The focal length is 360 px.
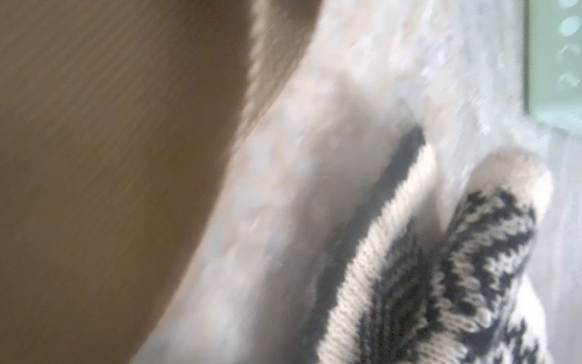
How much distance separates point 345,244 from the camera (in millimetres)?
106

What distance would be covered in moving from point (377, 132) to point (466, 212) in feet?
0.122

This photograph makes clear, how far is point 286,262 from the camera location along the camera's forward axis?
0.317 ft

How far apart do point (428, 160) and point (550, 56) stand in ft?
0.526

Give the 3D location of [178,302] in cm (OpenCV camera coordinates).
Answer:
(-2.4, 2.5, 7.6)

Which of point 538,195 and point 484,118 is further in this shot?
point 484,118

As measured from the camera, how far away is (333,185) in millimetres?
110

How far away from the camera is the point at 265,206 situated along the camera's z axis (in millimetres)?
93

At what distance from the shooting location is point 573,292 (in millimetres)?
327

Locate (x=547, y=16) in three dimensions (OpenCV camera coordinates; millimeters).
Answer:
(150, -89, 230)

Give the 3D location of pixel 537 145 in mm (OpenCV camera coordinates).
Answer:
(163, -21, 249)

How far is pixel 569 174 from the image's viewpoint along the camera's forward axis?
30.5 cm

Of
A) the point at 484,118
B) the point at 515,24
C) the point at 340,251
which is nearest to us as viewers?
the point at 340,251

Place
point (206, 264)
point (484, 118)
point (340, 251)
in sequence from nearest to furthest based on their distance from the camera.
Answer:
point (206, 264), point (340, 251), point (484, 118)

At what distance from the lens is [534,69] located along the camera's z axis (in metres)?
0.233

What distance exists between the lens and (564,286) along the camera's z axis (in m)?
0.303

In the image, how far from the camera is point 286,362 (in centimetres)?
9.4

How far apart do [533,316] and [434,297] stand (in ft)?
0.298

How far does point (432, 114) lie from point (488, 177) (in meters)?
0.045

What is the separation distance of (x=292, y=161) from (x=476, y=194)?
0.059 meters

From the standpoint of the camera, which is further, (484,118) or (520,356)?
(484,118)

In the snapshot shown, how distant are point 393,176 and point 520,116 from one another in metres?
0.150

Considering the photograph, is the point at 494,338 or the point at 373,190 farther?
the point at 373,190
